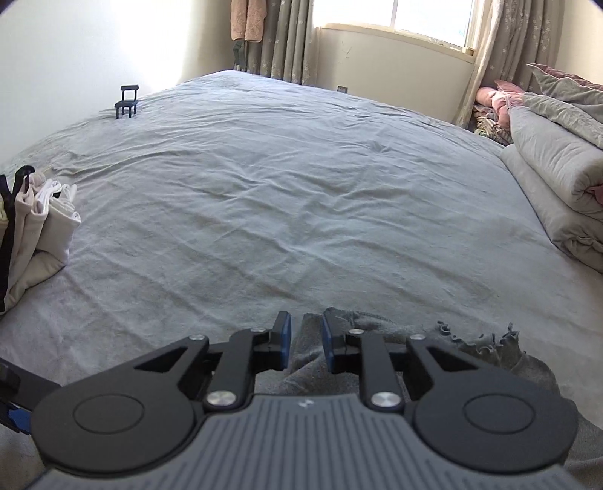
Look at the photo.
Question: What's the spatial distance between the spot at (201, 109) and the spot at (152, 280)?
[A] 73.1 cm [B] 48.3 cm [C] 110.5 cm
Answer: A

Question: Along the viewing direction, how far away is the spot at (245, 194)?
[A] 28.9 cm [B] 40.5 cm
Answer: B

Question: Find the distance between the spot at (485, 367) and the spot at (84, 261).
[A] 20.1 cm [B] 38.4 cm [C] 10.5 cm
Answer: B

Question: How far off is the spot at (167, 39) from whoever took this picture?
[A] 56.5 cm [B] 90.3 cm [C] 144.3 cm
Answer: C

